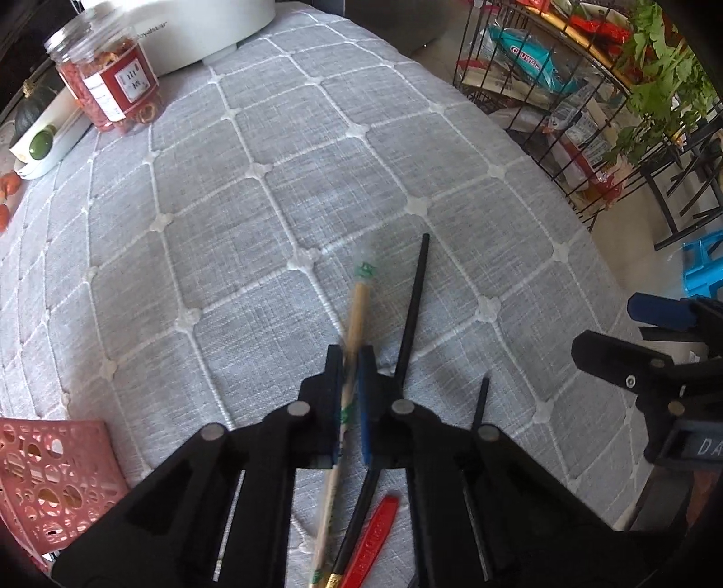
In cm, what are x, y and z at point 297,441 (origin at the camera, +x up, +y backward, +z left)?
(-4.4, -6.9, 1.5)

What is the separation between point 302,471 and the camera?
112mm

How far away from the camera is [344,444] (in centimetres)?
11.7

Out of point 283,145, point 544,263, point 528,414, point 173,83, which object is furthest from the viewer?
point 173,83

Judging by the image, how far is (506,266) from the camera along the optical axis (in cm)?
14.4

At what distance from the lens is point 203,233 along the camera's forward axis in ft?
0.481

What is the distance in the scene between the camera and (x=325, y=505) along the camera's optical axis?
10.6 cm

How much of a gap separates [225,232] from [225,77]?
17.8cm

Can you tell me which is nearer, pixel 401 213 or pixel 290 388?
pixel 290 388

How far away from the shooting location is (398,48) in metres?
0.559

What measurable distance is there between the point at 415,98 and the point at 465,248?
0.133 m

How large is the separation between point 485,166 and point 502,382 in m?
0.140

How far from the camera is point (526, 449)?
11.1 cm

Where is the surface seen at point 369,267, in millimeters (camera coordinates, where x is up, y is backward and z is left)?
(9, -143, -11)

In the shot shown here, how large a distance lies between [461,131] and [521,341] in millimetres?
152

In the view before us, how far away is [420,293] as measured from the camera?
0.139m

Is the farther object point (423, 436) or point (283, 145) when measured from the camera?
point (283, 145)

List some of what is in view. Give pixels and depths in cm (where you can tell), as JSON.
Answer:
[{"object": "wrapped bamboo chopsticks", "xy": [357, 312], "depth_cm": 13.2}, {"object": "red-labelled jar", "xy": [109, 86]}, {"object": "grey checked tablecloth", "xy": [226, 204], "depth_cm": 15.2}, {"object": "pink utensil basket", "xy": [50, 471]}, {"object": "long black chopstick", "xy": [414, 308], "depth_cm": 13.6}, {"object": "red spoon handle", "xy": [373, 543]}]
